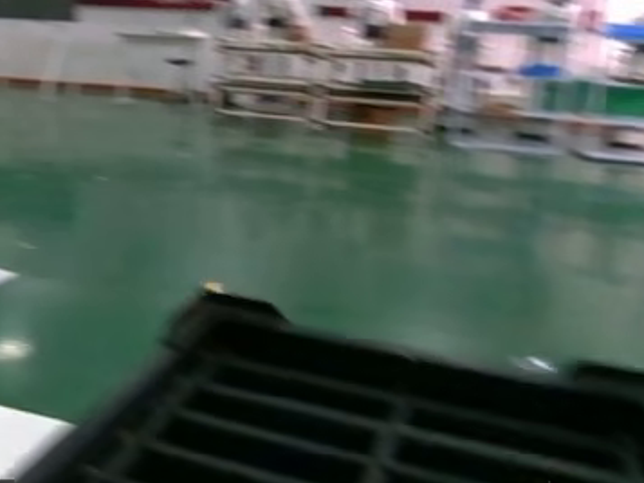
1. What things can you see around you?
I can see a black slatted crate-like object, a green floor, and blurry racks with assorted items on them along the far side.
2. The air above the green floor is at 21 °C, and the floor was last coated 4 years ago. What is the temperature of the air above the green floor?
21 °C
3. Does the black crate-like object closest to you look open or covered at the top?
It looks open at the top.
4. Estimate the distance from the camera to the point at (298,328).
53 cm.
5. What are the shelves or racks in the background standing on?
They are standing on the shiny green floor.
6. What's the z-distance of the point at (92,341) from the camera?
233 cm.
